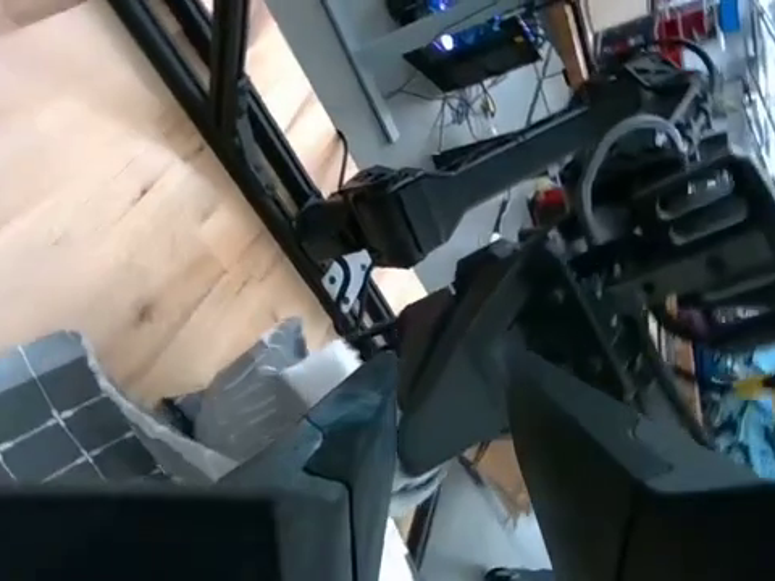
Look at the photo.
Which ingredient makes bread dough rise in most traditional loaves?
Yeast
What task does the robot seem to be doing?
Probably handling or folding cloth.
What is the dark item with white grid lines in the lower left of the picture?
It looks like a dark grey cloth with a pattern of white lines.
Before approaching the towel at (28, 422), how far must I move horizontally and vertically to be lined up? Roughly is fine. Write numbers in words.
two hundred twenty-eight millimetres to the left, one hundred twenty-seven millimetres down
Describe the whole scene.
A tilted, slightly blurry view shows black robot arm parts and gripper jaws above a light wooden surface. Grey fabric lies on the wood, and a black metal frame runs along its edge. Behind it is a cluttered room with cables, electronics with blue lights and shelves of colourful items.
How far does the arm still need to advance before the fingertips are even with the towel at (28, 422)? Roughly is fine. Write numbers in words.
one hundred sixty-three millimetres
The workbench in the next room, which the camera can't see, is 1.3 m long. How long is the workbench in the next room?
The workbench in the next room is 1.3 m long.
